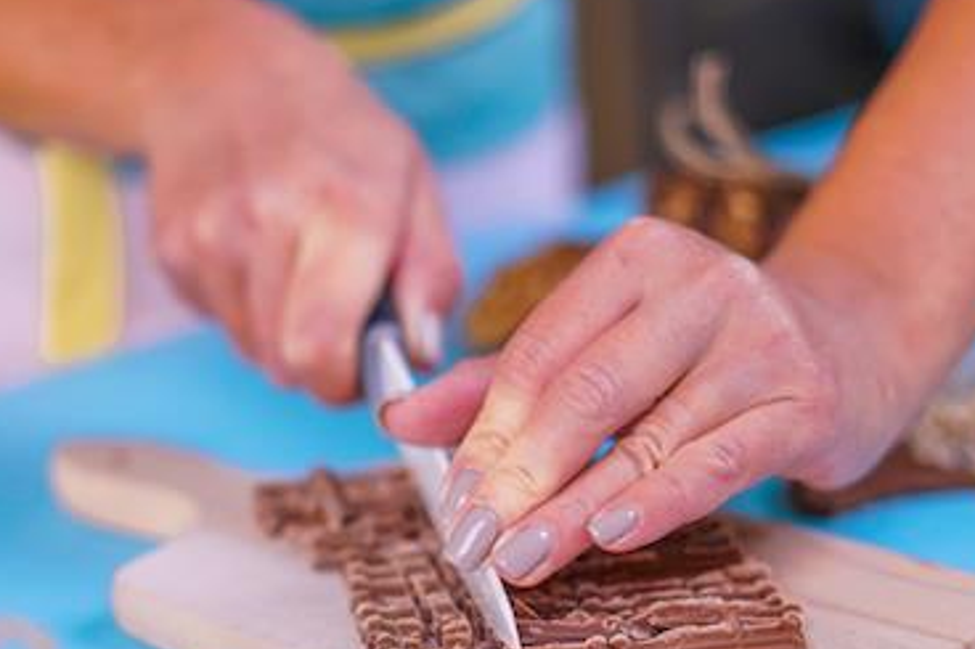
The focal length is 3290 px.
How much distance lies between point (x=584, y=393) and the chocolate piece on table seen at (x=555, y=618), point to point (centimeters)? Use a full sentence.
The straight-line distance between point (x=584, y=393) and the chocolate piece on table seen at (x=555, y=618) is 6.1 cm.

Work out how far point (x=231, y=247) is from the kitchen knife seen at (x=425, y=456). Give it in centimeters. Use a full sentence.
The distance separating point (x=231, y=247) and the kitchen knife seen at (x=425, y=456) is roughly 12.3 cm.

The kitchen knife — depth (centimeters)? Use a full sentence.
Relative to the camera, the kitchen knife sits at a depth of 91.6 cm.

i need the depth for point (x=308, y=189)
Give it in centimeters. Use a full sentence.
Measured from the camera, point (x=308, y=189) is 99.2 cm away.

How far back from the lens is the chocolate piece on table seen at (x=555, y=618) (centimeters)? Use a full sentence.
As far as I can tell, the chocolate piece on table seen at (x=555, y=618) is 85.1 cm from the camera.

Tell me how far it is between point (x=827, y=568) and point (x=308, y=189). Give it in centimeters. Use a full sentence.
The direct distance between point (x=827, y=568) and point (x=308, y=189) works out to 20.6 cm.

